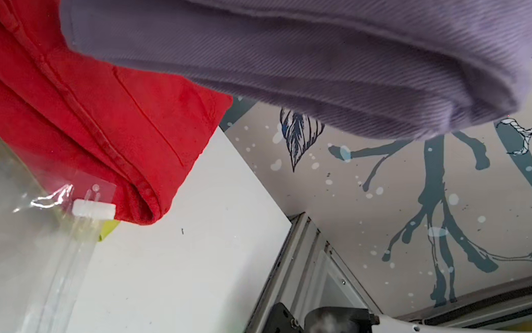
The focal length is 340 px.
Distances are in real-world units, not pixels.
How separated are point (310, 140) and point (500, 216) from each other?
0.32 metres

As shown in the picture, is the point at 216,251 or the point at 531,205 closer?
the point at 216,251

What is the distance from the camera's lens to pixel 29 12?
0.748 ft

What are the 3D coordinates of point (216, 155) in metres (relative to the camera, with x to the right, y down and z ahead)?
(-0.084, -0.019, 0.567)

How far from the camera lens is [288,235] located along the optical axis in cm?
64.2

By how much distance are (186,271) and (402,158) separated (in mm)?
393

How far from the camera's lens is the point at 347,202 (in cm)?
65.9

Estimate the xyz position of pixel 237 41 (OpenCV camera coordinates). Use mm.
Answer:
(-13, -50, 143)

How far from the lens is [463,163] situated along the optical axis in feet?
1.86

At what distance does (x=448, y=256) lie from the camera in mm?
635

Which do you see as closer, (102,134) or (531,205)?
(102,134)

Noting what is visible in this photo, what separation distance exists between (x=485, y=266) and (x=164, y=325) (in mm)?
544

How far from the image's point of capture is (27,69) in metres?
0.24

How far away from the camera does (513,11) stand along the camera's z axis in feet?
0.33

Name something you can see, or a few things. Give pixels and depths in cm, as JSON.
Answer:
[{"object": "red trousers", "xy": [70, 80], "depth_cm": 24.7}]

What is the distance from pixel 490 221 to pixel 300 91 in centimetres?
57.5

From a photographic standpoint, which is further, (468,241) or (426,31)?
(468,241)

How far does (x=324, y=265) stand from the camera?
0.65 meters
